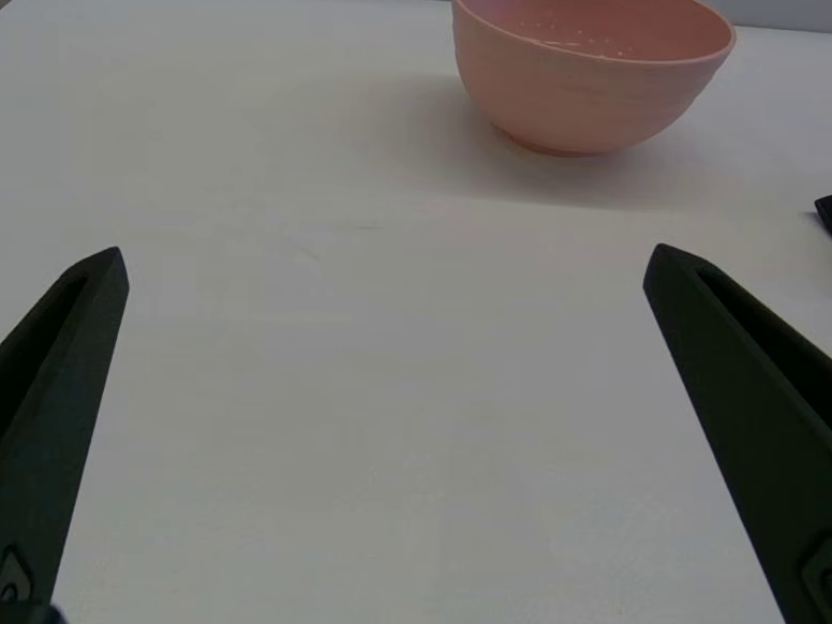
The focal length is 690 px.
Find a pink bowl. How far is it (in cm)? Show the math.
Position in the image: (621, 82)
Opposite edges: (457, 59), (724, 59)
Apparent span = 724 - 457 = 267 px
Real span ≈ 12.6 cm
Distance = focal length × real span / apparent span = 690 × 12.6 / 267 = 32.6 cm
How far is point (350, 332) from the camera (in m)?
0.28
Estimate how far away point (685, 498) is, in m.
0.23
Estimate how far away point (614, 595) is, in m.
0.20
